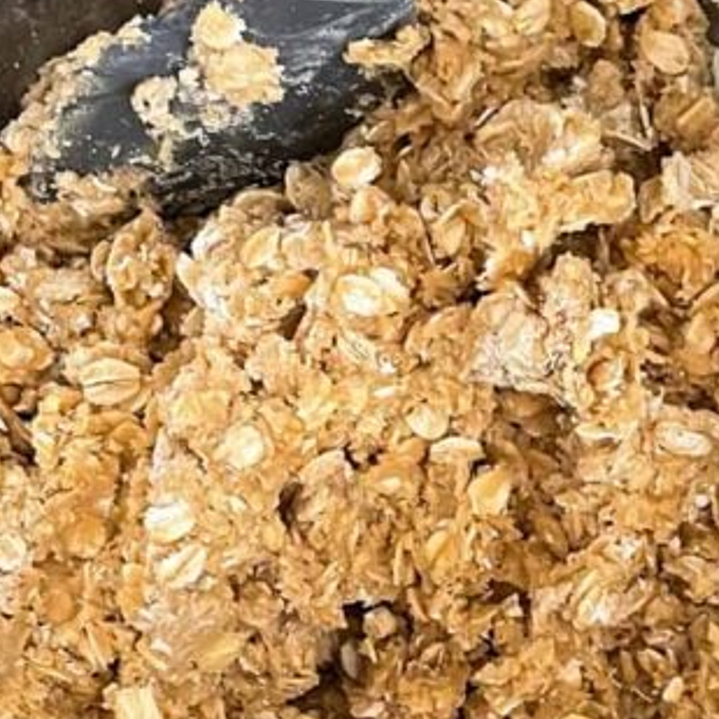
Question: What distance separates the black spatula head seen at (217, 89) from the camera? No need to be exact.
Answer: roughly 45 cm

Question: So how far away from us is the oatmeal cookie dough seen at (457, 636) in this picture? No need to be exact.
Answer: roughly 45 cm

